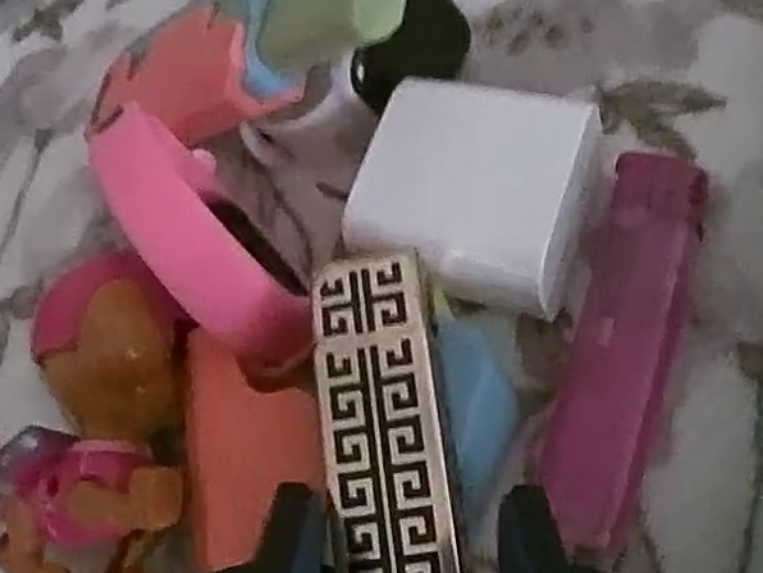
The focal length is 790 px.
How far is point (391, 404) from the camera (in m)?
0.13
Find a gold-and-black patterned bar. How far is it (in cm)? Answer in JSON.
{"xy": [394, 506], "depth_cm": 12.0}
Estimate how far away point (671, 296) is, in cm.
14.6
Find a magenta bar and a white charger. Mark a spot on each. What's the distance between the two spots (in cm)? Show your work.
Magenta bar: at (625, 346), depth ≈ 14.5 cm
White charger: at (478, 199), depth ≈ 14.6 cm
Gap in the image plane ≈ 3.9 cm
Depth gap = 14.6 − 14.5 = 0.1 cm
Distance = √(gap in the image plane² + depth gap²) = √(3.9² + 0.1²) = 3.9 cm
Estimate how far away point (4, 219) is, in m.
0.22
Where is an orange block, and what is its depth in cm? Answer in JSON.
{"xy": [241, 455], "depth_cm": 14.5}
